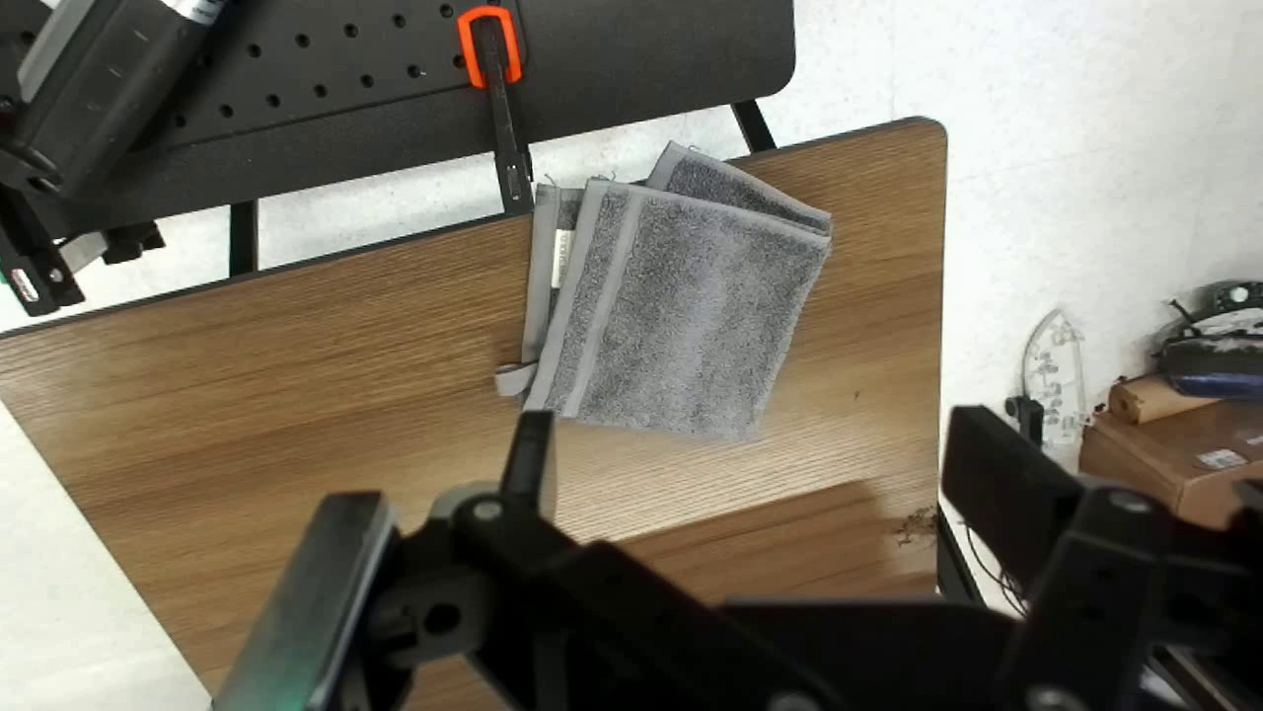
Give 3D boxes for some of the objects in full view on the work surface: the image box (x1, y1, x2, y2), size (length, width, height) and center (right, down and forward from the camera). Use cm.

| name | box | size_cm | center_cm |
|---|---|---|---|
| gray towel | [645, 141, 832, 236] | [11.5, 2.7, 2.2] | [7.0, -10.3, 44.9] |

